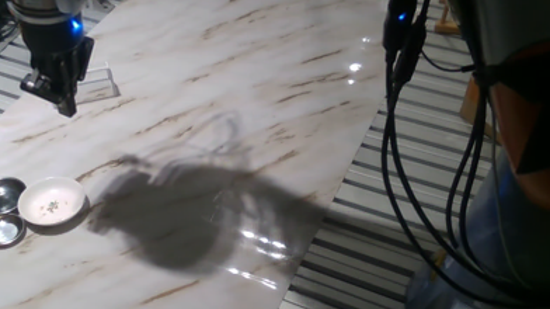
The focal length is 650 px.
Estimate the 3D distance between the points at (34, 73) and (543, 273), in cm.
61.6
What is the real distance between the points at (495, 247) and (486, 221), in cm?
3.0
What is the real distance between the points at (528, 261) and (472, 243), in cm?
5.8
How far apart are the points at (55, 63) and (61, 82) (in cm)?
2.9
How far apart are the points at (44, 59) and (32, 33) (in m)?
0.039
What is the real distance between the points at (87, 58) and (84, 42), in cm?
2.1
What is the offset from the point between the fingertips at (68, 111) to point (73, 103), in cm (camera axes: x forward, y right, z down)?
-1.4, 1.1, -0.9
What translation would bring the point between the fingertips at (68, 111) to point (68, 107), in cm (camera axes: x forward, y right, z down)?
-2.4, 0.5, -0.2
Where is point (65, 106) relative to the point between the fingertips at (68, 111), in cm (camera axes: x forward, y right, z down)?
-2.5, 0.2, -0.4
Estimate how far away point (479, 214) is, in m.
0.692
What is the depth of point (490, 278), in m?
0.682
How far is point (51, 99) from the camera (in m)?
0.827
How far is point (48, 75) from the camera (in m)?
0.805
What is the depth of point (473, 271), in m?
0.697
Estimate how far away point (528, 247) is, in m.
0.659
